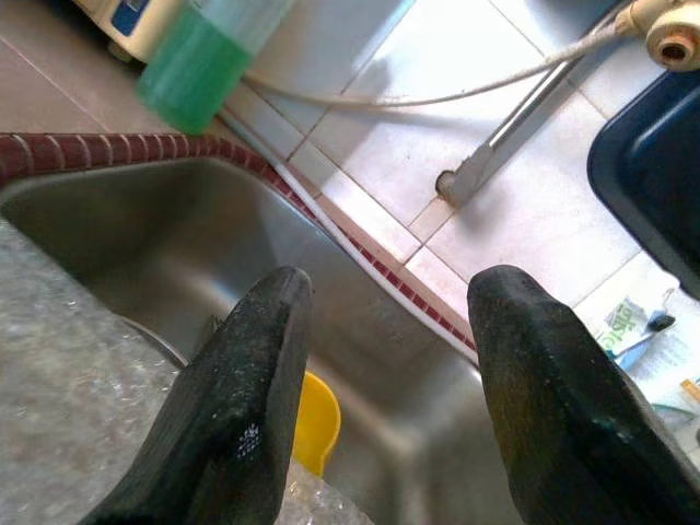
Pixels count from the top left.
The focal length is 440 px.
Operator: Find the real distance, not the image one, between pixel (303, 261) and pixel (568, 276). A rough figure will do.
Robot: Roughly 322 mm.
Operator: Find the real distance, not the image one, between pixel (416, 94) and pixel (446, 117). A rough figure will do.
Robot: Roughly 44 mm.
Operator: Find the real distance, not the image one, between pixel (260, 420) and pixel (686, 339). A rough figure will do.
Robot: Roughly 553 mm.
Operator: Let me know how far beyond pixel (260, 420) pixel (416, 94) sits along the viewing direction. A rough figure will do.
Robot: by 440 mm
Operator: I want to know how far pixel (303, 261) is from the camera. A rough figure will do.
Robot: Roughly 466 mm.
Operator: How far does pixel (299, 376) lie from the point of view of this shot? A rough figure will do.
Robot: That's 80 mm.
